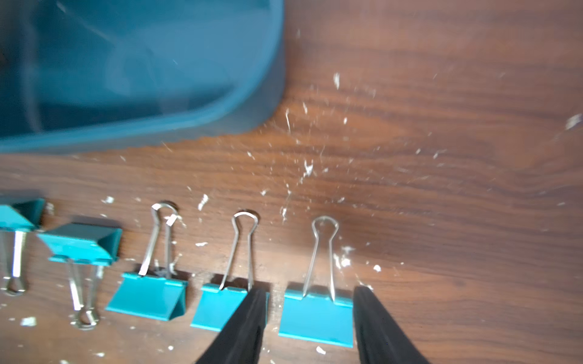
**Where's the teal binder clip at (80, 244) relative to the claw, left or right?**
left

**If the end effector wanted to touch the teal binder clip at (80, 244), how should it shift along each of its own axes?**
left 17.4 cm / down 2.6 cm / forward 6.0 cm

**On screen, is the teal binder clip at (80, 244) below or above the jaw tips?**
above

